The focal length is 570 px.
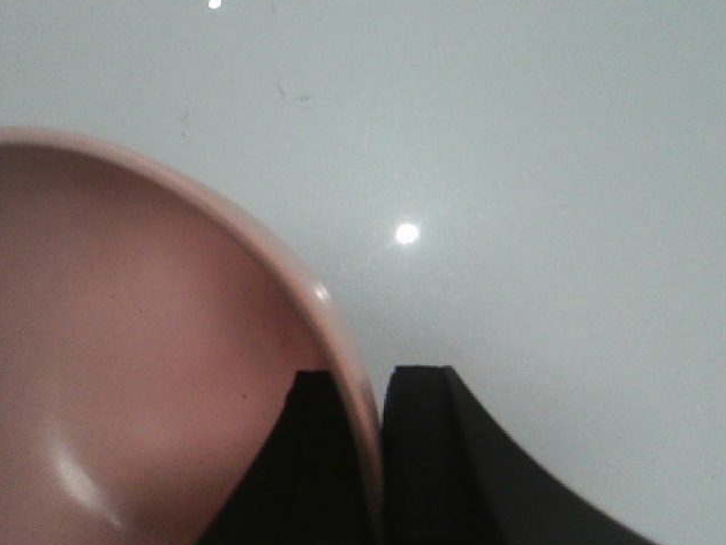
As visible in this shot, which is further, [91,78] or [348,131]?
[91,78]

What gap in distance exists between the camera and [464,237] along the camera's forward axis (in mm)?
312

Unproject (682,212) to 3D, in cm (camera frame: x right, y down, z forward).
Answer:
(16.8, -3.2, 30.0)

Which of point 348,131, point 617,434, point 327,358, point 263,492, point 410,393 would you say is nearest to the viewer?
point 263,492

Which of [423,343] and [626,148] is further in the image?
[626,148]

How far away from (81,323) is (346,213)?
20.9 cm

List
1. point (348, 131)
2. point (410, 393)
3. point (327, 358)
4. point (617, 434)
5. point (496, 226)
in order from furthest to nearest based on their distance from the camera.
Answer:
point (348, 131) → point (496, 226) → point (617, 434) → point (327, 358) → point (410, 393)

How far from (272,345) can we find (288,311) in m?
0.010

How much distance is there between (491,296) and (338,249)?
9.0 cm

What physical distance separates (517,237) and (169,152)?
0.252m

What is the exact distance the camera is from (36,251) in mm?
135

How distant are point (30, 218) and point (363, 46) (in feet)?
1.090

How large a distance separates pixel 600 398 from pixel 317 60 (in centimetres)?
30.0

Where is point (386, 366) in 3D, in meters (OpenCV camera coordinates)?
(0.012, 0.047, 0.283)

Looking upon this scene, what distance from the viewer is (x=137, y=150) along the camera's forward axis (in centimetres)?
41.3

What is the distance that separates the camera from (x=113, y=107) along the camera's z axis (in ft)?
1.450

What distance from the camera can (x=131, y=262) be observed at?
0.137 meters

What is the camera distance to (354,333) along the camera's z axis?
29.3 cm

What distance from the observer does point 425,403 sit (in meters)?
0.102

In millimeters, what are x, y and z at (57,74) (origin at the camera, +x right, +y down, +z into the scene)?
(-257, -167, 477)

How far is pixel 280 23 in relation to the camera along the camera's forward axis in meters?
0.448

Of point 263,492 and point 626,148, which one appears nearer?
point 263,492

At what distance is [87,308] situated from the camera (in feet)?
0.471
